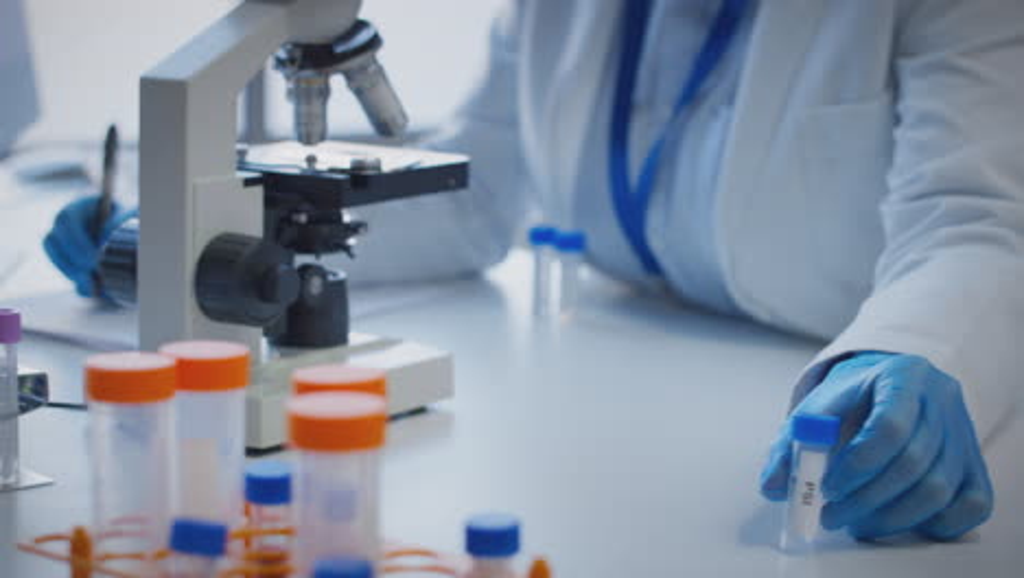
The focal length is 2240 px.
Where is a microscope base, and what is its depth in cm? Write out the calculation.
Pixel: (366, 351)
Opposite edges: (246, 403), (451, 360)
Size in the image = sqrt((451 - 246)**2 + (403 - 360)**2) = 209 px
True size ~ 11.6 cm
Distance = focal length * true size / size in the image = 2240 * 11.6 / 209 = 124.3 cm
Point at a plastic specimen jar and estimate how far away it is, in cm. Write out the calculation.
Pixel: (130, 449)
Opposite edges: (130, 353), (134, 563)
Size in the image = sqrt((134 - 130)**2 + (563 - 353)**2) = 210 px
True size ~ 8.6 cm
Distance = focal length * true size / size in the image = 2240 * 8.6 / 210 = 91.7 cm
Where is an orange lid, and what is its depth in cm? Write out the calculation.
Pixel: (338, 421)
Opposite edges: (289, 421), (386, 421)
Size in the image = 386 - 289 = 97 px
True size ~ 3.6 cm
Distance = focal length * true size / size in the image = 2240 * 3.6 / 97 = 83.1 cm
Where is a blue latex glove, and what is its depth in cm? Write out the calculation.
Pixel: (893, 452)
Opposite edges: (810, 392), (987, 517)
Size in the image = sqrt((987 - 810)**2 + (517 - 392)**2) = 217 px
True size ~ 10.2 cm
Distance = focal length * true size / size in the image = 2240 * 10.2 / 217 = 105.3 cm
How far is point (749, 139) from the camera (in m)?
1.395
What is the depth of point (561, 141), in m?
1.530
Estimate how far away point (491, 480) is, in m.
1.125
